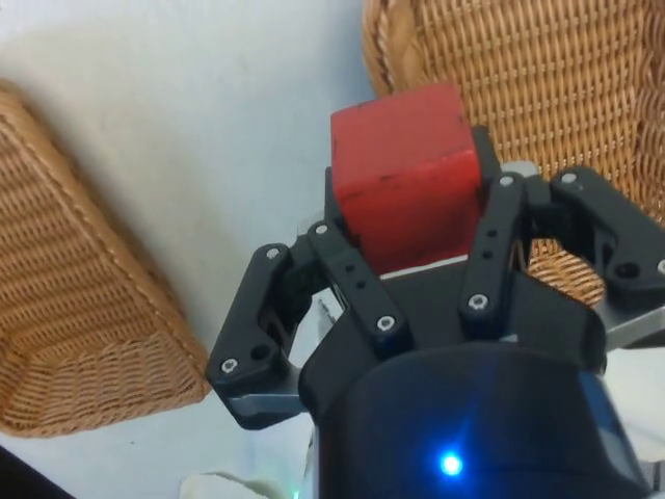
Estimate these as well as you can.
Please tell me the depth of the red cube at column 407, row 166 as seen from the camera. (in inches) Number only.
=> 7
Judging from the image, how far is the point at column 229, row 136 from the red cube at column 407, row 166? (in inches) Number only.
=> 10
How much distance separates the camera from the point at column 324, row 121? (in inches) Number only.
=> 16
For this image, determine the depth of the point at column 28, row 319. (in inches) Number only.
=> 20
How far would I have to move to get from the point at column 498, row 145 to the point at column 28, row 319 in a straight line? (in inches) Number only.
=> 15
